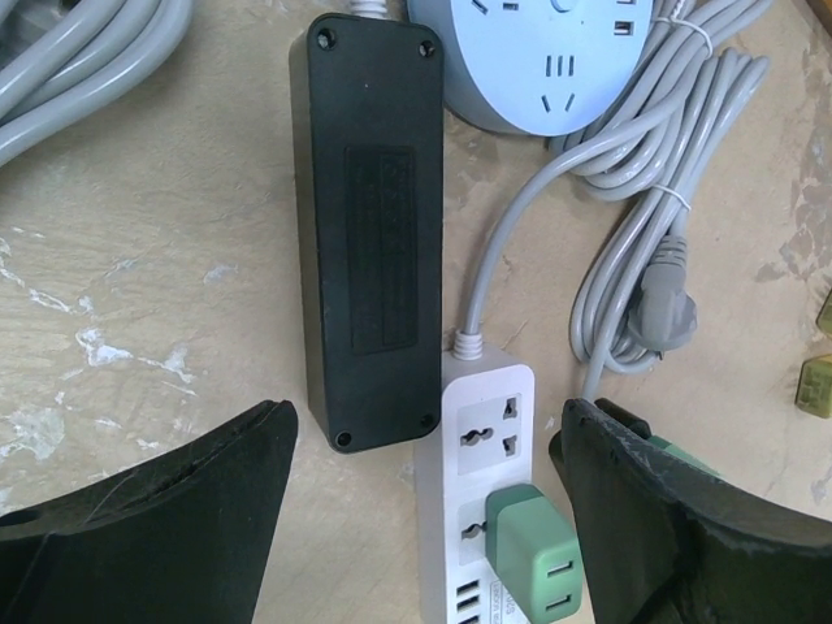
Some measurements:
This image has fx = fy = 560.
- L/R of the black power strip at (371, 221) w.r.t. gripper: left
- the plug at (536, 559) horizontal side vs hand: right
- axial distance tip to the round blue socket at (540, 59): 5.5 in
- the black power strip at (371, 221) depth along approach from the fingertips: 3.1 in
- camera depth of the plug at (536, 559): 8.8 in
- gripper lateral delta to the round blue socket at (540, 59): right 1.6 in
